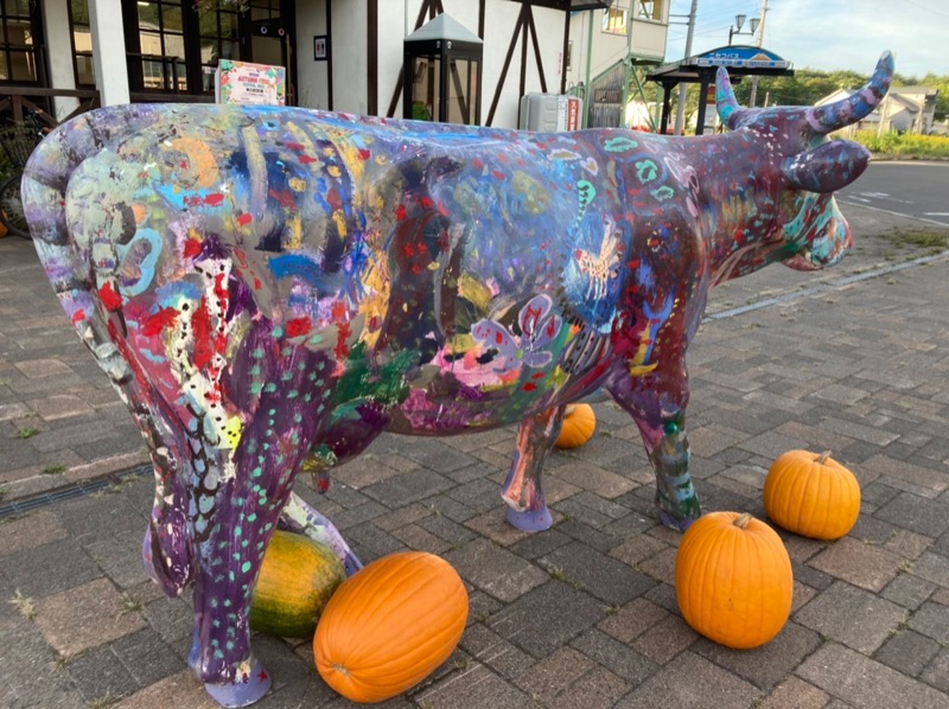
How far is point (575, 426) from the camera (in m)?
4.328
